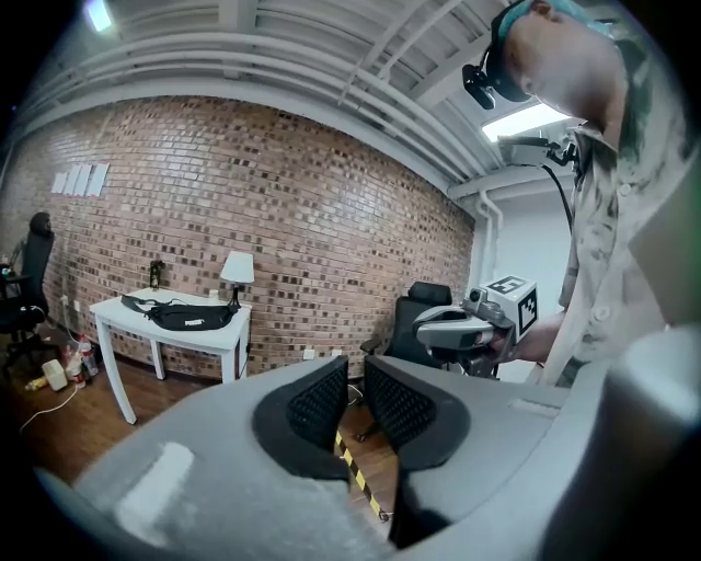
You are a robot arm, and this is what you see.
> In this picture, how far from the camera is the spot at pixel (254, 333) in meters? Number only.
1.11
> Depth ordering question: the spot at pixel (390, 149) in front of the spot at pixel (226, 258) relative to the camera? (yes/no)
no
> Let me know the depth of the spot at pixel (481, 176). In meters, please. Number only.
1.43
> How do the spot at pixel (198, 282) and the spot at pixel (343, 351) compare, which is closer to the camera?
spot at pixel (198, 282)
> I need the actual distance from the spot at pixel (254, 333) to the spot at pixel (198, 282), not the on-screen one. In meters, please. Number only.
0.55
> What's the camera's distance to the spot at pixel (492, 182) in meters? Number only.
1.33
> I need the actual distance from the spot at pixel (492, 182) to the spot at pixel (226, 258), not the on-screen one. In meters, please. Number only.
2.60
